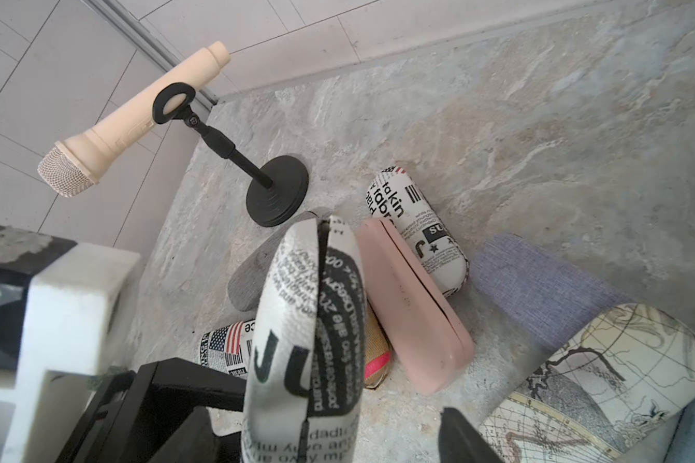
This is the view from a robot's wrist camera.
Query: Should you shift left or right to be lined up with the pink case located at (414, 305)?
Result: right
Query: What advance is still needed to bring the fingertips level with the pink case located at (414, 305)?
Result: 19.0 centimetres
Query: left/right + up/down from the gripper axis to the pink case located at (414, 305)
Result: right by 8.3 centimetres, then down by 11.3 centimetres
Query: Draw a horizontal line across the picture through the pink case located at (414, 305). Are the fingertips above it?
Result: no
